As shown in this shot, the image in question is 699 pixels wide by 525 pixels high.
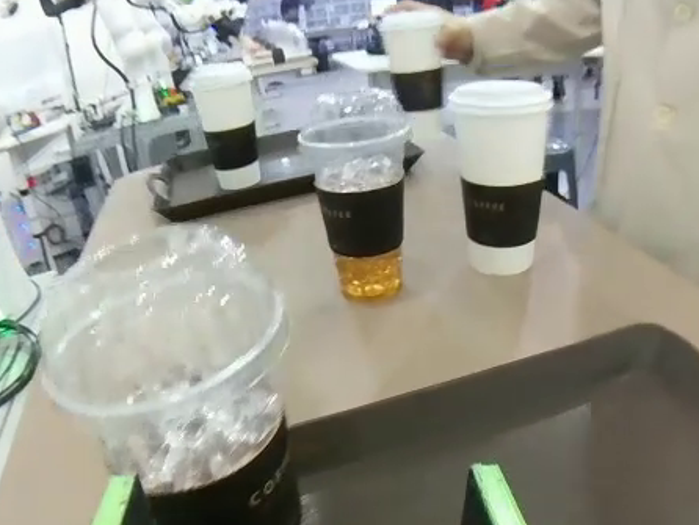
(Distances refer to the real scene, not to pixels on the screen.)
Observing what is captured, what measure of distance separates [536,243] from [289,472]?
16.25 inches

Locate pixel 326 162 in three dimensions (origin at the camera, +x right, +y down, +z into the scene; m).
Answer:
(-0.018, -0.078, 0.436)

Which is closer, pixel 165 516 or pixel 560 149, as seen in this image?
pixel 165 516

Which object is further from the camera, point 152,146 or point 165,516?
point 152,146

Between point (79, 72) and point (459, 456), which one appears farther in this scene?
point (79, 72)

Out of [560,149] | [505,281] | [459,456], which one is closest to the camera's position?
[459,456]

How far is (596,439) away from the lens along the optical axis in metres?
0.31

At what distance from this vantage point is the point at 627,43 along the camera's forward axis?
1.770ft

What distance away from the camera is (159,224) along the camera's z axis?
75.1 cm

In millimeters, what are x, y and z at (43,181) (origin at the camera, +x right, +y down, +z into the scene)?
(-1672, -469, 2783)

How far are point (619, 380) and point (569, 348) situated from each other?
0.156 feet

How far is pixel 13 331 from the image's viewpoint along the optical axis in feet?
2.63

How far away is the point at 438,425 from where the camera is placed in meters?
0.34

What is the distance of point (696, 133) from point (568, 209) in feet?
0.59

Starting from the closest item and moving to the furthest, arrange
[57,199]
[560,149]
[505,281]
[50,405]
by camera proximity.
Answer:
[50,405], [505,281], [560,149], [57,199]

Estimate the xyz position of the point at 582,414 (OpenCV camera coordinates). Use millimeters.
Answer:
(149, 96, 333)

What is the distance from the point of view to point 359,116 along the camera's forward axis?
42.8 centimetres

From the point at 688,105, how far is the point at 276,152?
0.68 meters

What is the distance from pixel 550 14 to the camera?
0.67 metres

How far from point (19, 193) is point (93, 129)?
473 mm

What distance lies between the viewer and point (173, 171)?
94.6cm

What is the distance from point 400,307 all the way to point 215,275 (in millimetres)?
312

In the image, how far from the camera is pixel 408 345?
431 mm
